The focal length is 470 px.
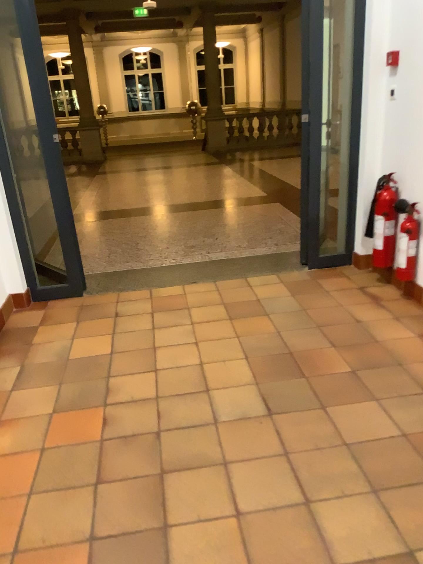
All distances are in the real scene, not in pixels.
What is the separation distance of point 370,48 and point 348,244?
141cm

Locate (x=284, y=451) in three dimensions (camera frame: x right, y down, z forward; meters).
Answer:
(0.30, 0.71, 1.89)

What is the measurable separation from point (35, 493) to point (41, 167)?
2286mm

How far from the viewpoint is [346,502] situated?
1640 millimetres

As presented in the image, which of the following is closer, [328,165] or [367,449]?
[367,449]

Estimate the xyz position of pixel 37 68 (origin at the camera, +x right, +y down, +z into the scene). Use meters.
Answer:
(-1.13, -1.35, 3.04)

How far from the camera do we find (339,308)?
305cm

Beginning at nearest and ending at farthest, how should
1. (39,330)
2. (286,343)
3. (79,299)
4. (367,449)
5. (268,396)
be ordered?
1. (367,449)
2. (268,396)
3. (286,343)
4. (39,330)
5. (79,299)

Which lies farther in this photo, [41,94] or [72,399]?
[41,94]

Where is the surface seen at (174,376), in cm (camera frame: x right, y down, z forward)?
(-19, 53, 245)

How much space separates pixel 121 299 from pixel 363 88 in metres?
2.30

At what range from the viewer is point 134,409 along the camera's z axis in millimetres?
2211

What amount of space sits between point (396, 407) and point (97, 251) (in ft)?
10.6

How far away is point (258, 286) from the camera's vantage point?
350 centimetres

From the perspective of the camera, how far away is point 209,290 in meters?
3.48

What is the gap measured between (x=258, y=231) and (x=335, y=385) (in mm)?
2704

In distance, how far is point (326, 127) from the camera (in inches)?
162

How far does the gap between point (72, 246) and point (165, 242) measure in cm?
143

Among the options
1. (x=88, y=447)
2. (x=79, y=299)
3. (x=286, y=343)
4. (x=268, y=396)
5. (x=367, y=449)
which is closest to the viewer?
(x=367, y=449)

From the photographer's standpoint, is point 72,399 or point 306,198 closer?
point 72,399

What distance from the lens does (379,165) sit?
3.31 meters

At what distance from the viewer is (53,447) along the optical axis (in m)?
2.01

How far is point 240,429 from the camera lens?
2029 millimetres
